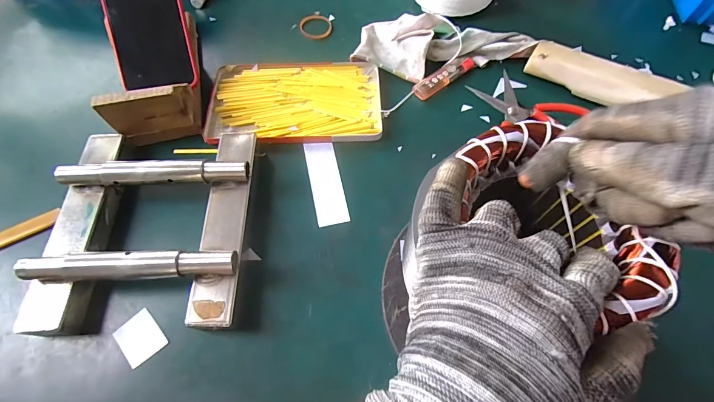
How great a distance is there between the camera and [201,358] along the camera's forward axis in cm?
29.5

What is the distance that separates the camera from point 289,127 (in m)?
0.40

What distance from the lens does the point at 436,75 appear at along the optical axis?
1.387ft

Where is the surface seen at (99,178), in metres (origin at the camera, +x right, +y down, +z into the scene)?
(-0.245, -0.021, 0.331)

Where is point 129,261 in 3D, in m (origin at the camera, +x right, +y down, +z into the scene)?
(-0.185, 0.049, 0.284)

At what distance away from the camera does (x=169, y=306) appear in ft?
1.03

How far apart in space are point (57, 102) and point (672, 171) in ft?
1.91

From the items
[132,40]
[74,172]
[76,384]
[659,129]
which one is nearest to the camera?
[659,129]

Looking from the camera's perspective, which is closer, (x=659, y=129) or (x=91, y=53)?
(x=659, y=129)

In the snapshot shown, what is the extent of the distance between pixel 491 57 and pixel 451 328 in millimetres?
396

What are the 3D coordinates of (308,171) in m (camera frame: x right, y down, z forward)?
(-0.052, -0.032, 0.375)

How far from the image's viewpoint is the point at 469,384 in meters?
0.14

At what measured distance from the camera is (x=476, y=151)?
0.701 ft

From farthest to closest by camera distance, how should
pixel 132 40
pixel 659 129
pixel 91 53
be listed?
pixel 91 53 > pixel 132 40 > pixel 659 129

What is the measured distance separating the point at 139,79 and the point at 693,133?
47.7cm

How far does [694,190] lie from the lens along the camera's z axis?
13.4cm

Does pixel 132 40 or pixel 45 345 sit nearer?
pixel 45 345

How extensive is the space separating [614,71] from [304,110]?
0.35 meters

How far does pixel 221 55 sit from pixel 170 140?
148 mm

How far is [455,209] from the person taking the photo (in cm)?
18.4

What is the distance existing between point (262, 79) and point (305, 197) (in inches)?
6.82

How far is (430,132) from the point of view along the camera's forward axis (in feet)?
1.31

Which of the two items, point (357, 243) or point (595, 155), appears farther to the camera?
point (357, 243)
